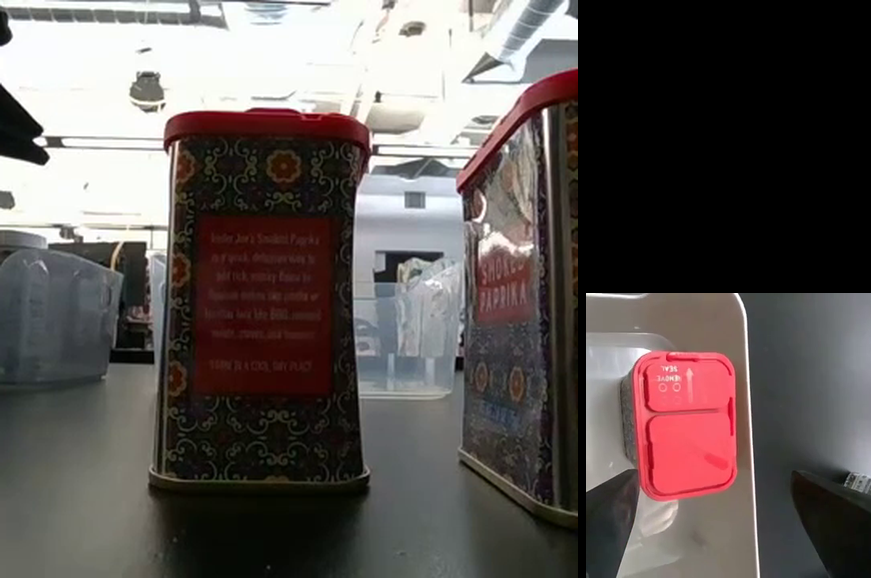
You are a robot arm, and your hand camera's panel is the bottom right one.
In this image, the red-lidded patterned spice tin seen at column 685, row 424 sits on the gripper's left.
The distance from the camera to the red-lidded patterned spice tin seen at column 685, row 424 is 11.6 cm.
For pointing at the red-lidded patterned spice tin seen at column 685, row 424, the required shift in the wrist image is up.
